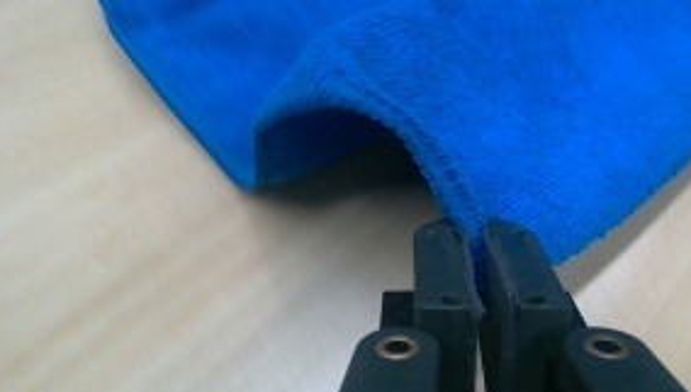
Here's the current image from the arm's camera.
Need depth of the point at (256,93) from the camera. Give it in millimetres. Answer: 175 millimetres
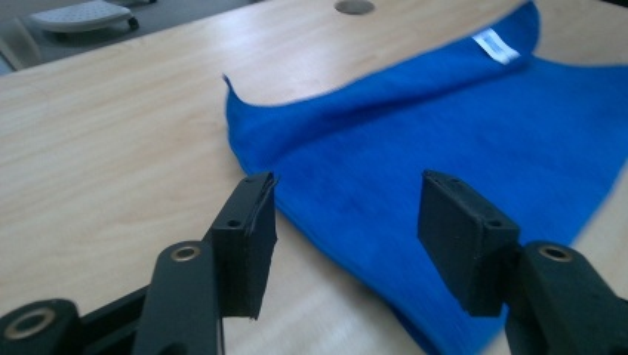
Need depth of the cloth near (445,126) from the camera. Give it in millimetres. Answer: 243 millimetres
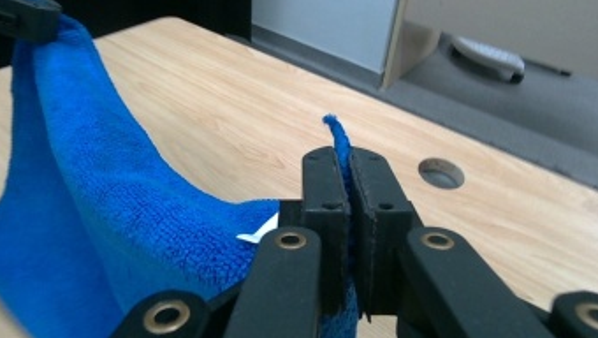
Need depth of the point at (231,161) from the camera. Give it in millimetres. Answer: 407 millimetres
